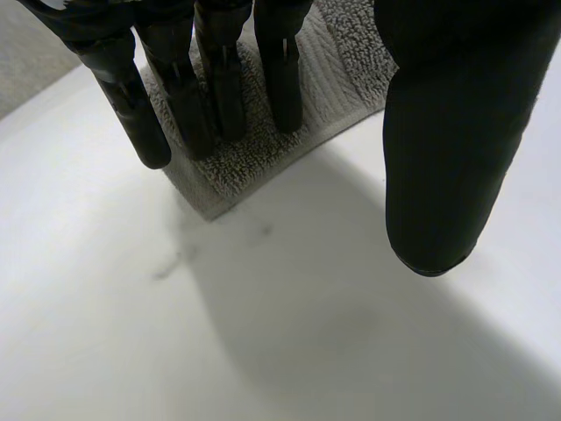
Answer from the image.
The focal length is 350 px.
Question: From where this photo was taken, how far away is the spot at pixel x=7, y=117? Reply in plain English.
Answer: The camera sees the spot at pixel x=7, y=117 at a depth of 0.554 m.

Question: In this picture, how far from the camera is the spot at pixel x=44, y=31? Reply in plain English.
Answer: Measured from the camera, the spot at pixel x=44, y=31 is 0.540 m away.

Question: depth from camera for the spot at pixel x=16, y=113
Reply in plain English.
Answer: The spot at pixel x=16, y=113 is at a depth of 0.552 m.

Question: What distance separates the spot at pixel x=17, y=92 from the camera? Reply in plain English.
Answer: The z-distance from the camera to the spot at pixel x=17, y=92 is 0.564 m.

